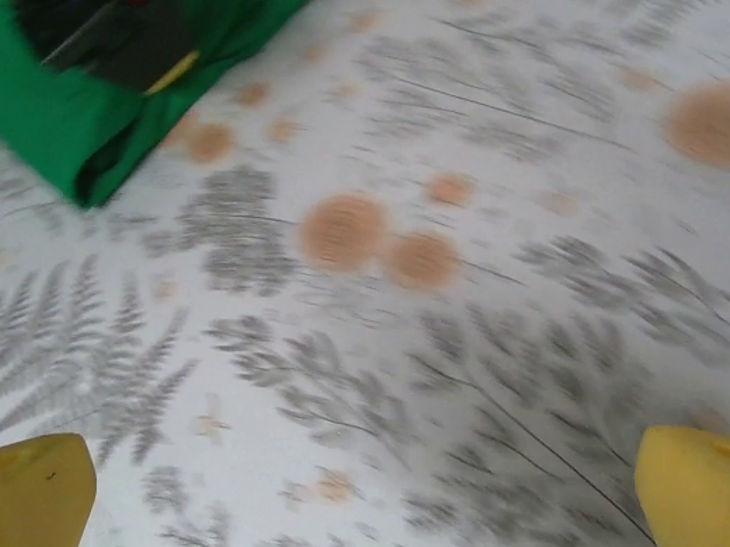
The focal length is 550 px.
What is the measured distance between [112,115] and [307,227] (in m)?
0.134

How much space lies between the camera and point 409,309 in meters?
0.231

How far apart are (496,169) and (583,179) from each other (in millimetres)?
38

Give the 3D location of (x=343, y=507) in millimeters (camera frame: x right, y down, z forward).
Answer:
(-8, 85, 204)

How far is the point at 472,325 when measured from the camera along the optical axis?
0.221 meters

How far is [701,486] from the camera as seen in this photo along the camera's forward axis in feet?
0.262

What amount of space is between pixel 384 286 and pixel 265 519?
10.3cm

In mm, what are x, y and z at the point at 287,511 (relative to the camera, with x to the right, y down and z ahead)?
(-29, 89, 208)

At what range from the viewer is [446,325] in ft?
0.735

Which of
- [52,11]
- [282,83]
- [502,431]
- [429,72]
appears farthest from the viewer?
[282,83]

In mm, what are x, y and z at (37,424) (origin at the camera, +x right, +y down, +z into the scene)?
(-152, 70, 253)

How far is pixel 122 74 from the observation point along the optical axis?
0.267 meters

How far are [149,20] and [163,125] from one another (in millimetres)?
78

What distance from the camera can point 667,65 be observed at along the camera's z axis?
251mm

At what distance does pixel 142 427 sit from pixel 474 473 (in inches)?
5.59

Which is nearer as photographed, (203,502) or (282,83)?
(203,502)

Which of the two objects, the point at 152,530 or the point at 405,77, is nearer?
the point at 152,530

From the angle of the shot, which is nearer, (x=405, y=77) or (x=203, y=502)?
(x=203, y=502)

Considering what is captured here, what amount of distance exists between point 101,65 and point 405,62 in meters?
0.155

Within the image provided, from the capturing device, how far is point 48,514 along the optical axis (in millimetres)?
83

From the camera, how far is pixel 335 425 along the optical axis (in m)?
0.218

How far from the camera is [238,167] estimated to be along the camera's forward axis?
0.957 feet

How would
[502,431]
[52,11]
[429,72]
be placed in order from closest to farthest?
[502,431], [52,11], [429,72]
